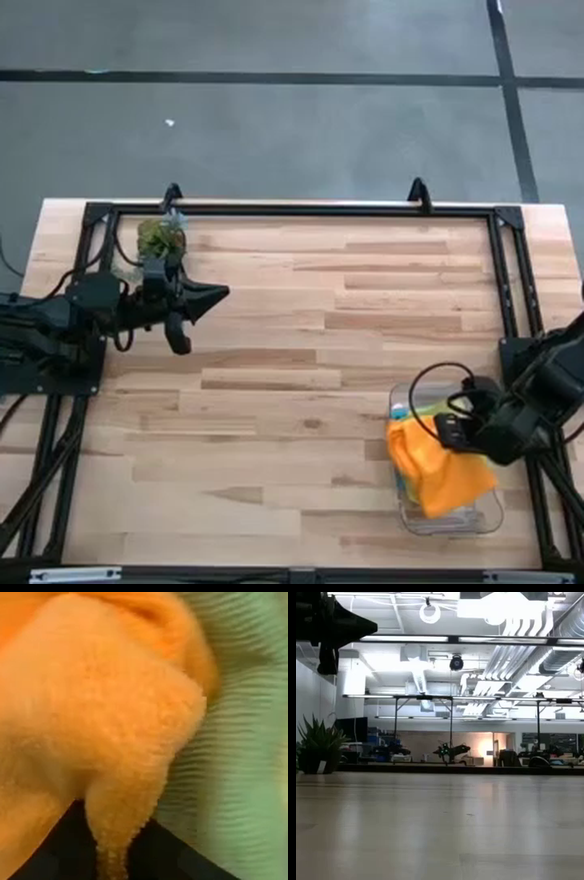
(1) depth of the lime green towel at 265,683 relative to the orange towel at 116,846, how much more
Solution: approx. 4.0cm
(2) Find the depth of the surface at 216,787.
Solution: approx. 12.4cm
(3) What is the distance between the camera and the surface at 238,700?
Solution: approx. 12.2cm
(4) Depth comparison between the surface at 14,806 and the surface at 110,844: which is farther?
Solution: the surface at 14,806
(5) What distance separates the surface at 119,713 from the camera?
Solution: approx. 9.2cm
